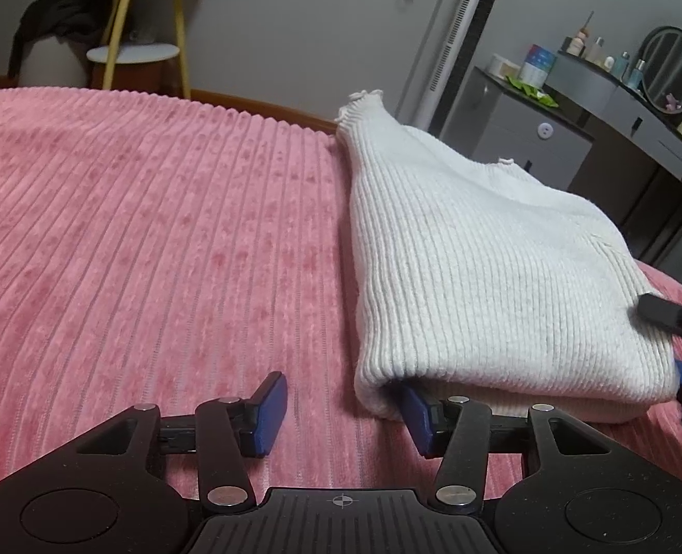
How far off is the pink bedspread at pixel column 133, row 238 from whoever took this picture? 0.189 metres.
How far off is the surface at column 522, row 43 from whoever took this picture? 1.221 metres.
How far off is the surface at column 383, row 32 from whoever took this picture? 1.362 metres.
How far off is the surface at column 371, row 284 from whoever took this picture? 0.163 metres.
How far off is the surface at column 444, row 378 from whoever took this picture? 0.130 metres.
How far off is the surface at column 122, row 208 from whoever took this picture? 0.204 metres.
